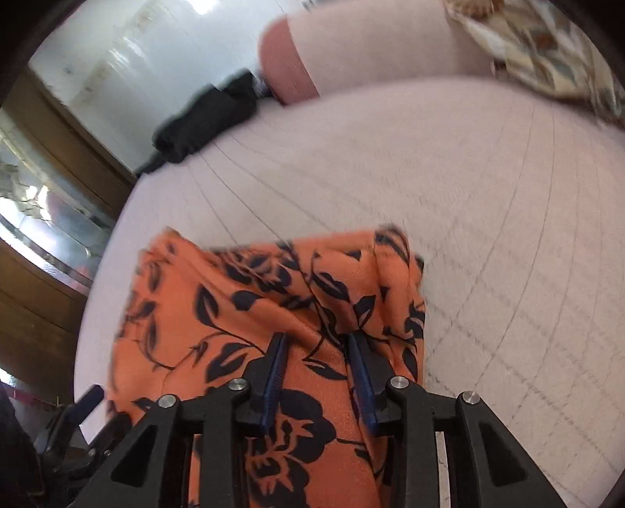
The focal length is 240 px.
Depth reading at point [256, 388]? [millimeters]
77 mm
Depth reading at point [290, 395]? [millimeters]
98 mm
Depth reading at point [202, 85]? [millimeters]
475 mm
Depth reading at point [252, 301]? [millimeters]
125 mm
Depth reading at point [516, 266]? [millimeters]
149 mm
